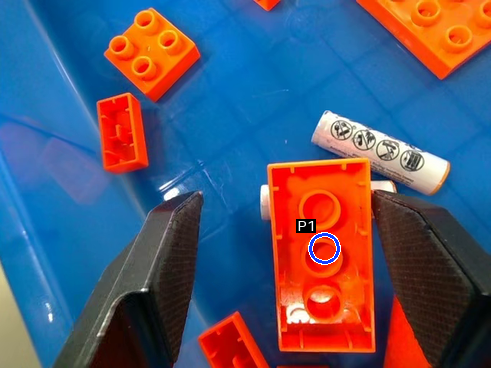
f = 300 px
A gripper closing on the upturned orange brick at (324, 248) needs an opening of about 1.2 inches.
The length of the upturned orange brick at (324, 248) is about 2.3 inches.
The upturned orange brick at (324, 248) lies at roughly 3.8 inches from the camera.
